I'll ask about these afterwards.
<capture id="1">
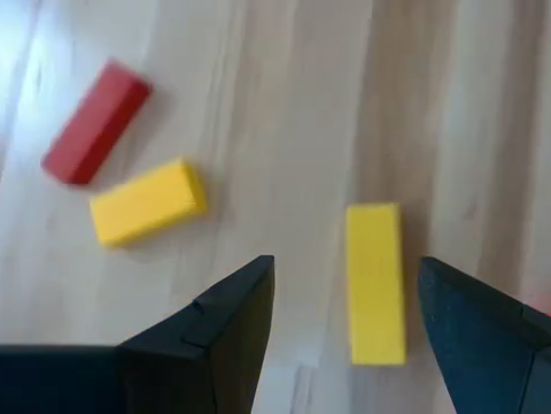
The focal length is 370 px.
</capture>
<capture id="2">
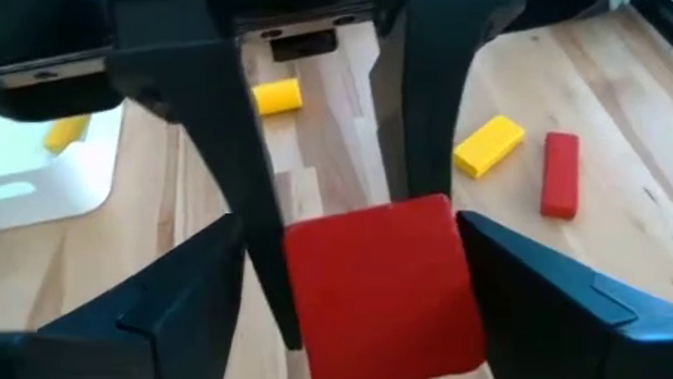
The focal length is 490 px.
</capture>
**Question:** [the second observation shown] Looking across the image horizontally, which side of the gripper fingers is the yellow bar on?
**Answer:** right

